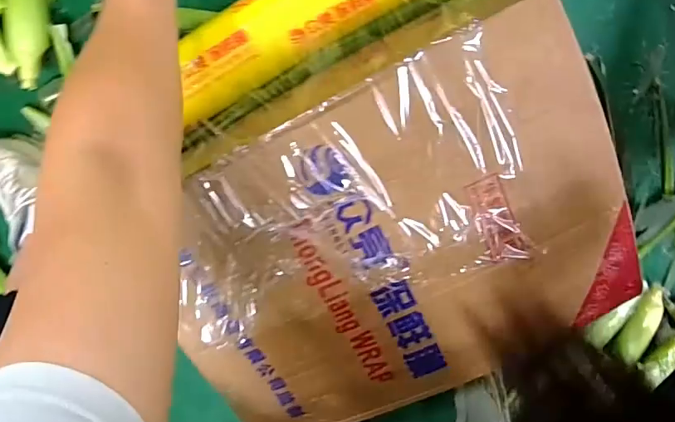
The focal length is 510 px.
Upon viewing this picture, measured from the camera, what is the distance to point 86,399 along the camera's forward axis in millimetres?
161

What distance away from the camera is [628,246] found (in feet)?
1.35

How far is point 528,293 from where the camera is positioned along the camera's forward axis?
438 mm

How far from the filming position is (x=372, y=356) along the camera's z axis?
0.46 metres

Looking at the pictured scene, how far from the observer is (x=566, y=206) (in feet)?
1.31

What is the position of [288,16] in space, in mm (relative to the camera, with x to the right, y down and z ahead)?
(-43, -187, 464)

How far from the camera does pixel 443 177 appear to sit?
15.53 inches

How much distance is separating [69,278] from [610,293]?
44.9 centimetres

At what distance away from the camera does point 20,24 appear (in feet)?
1.58

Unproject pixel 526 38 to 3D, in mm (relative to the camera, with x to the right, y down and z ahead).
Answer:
(143, -124, 343)

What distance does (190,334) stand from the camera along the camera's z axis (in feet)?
1.48

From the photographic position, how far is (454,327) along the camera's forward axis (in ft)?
1.48

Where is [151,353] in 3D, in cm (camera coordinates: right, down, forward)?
(-8.0, 6.3, 20.7)
